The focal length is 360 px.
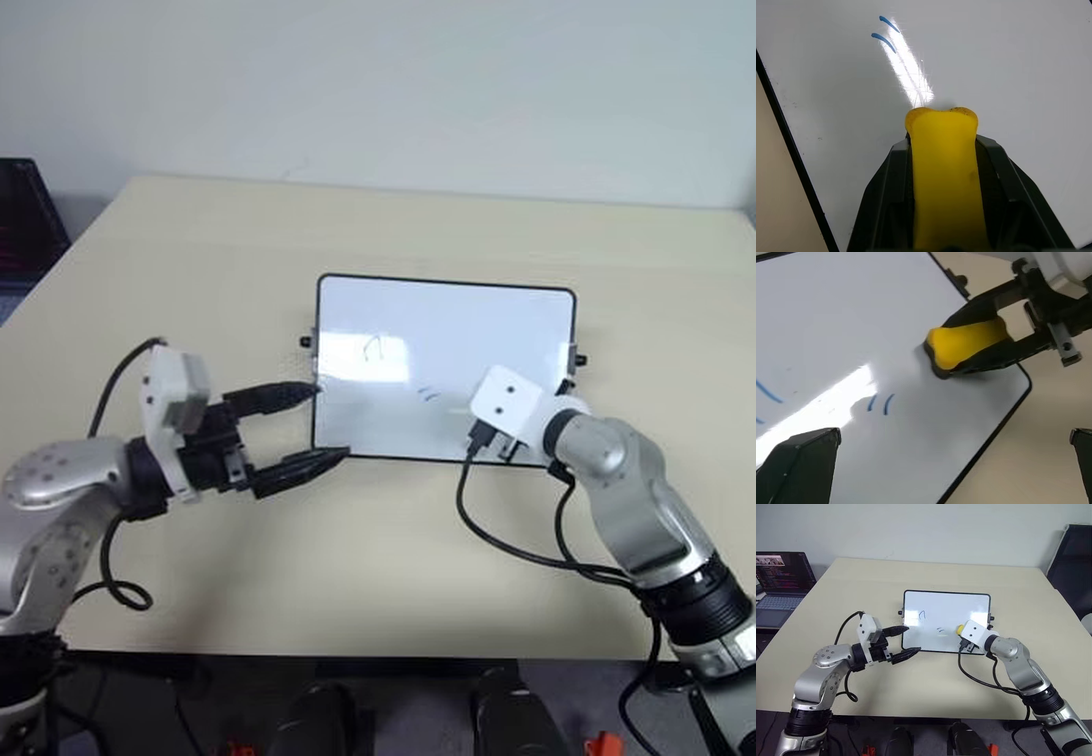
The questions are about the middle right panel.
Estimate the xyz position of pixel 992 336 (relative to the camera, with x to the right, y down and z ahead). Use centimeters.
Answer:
(5.3, -3.1, 27.5)

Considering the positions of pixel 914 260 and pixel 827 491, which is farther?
pixel 914 260

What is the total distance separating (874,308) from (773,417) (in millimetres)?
107

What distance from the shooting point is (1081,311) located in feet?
0.781

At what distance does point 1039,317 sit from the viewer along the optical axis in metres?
0.254

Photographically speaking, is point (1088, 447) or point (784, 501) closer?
point (784, 501)

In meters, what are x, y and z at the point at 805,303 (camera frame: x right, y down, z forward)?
(-0.073, -0.046, 0.223)

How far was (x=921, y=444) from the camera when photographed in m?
0.224

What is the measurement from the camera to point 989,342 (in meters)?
0.271

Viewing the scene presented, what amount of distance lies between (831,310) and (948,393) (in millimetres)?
97

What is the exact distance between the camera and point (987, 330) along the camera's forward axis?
277 mm

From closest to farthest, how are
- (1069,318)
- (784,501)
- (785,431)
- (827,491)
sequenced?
(784,501) < (827,491) < (785,431) < (1069,318)

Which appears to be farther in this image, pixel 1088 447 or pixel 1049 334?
pixel 1049 334

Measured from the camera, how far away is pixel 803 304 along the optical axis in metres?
0.222

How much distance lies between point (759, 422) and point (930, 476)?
0.103m

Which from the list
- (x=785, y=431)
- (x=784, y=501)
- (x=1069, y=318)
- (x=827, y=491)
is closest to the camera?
(x=784, y=501)

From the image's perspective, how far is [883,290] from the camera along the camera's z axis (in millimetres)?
264

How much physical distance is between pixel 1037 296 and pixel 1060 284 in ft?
0.132

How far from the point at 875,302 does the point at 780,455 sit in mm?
195

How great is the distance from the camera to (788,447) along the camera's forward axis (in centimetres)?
7.6

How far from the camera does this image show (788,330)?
0.208 meters

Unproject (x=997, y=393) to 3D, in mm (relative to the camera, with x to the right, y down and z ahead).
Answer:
(58, 12, 280)

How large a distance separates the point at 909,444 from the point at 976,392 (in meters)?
0.075
